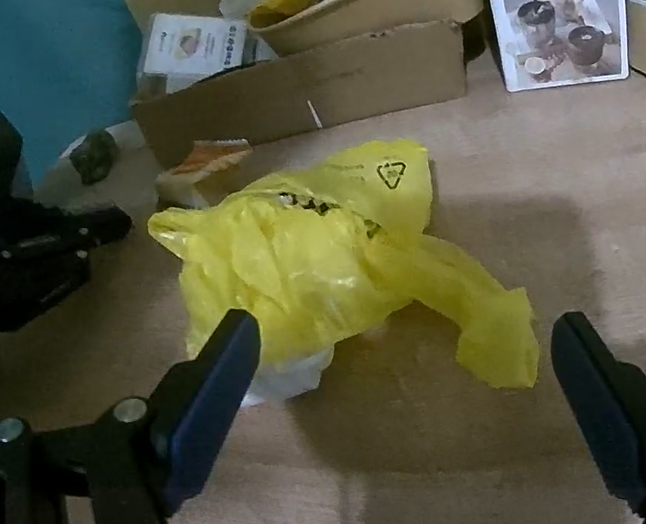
How much distance separates the camera from the point at <604, 249> (meters)?
=> 0.187
So how far is the point at <604, 249> from the point at <290, 246> (meters)?
=> 0.142
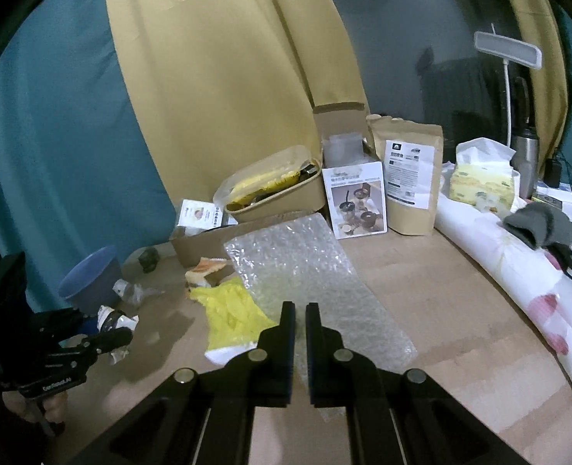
How much distance separates the camera from the point at <164, 112> (meters)?
=> 0.375
So how far is the point at <257, 250> from the point at <261, 208> (meters)?
=> 0.215
